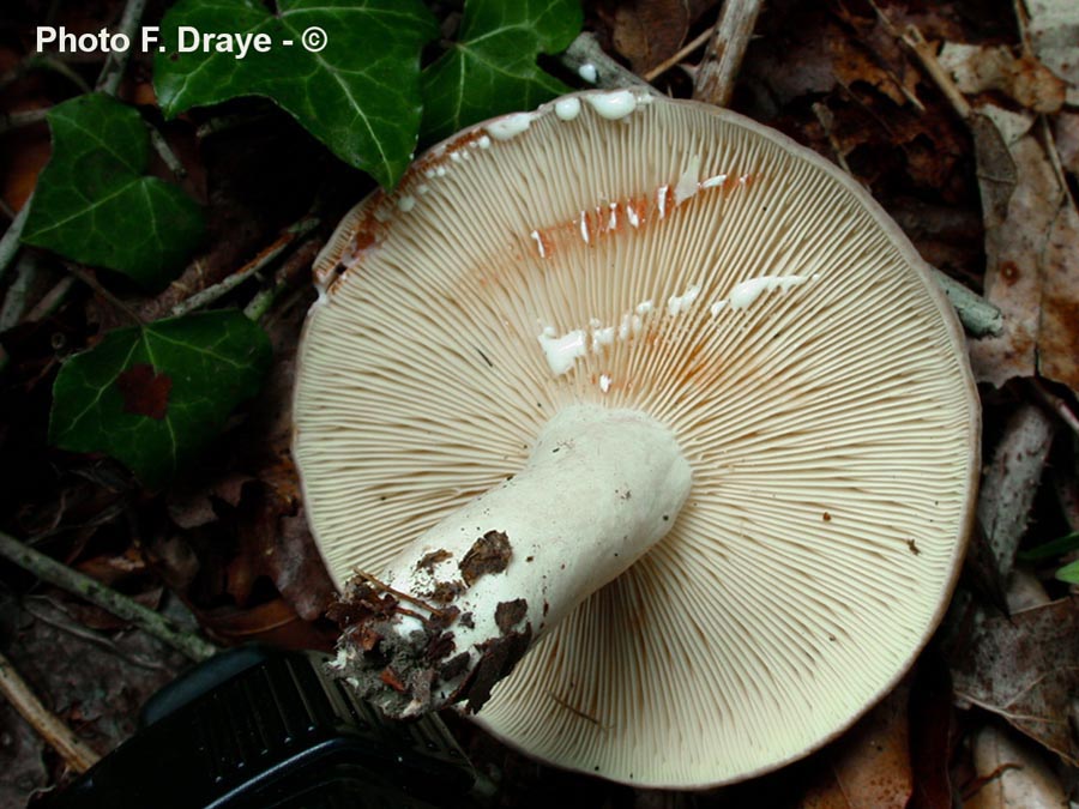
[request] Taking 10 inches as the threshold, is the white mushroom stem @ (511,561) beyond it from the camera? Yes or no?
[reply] No.
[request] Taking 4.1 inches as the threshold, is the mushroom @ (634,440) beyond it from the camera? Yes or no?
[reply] Yes.
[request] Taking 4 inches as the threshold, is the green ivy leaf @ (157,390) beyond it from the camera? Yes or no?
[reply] Yes.
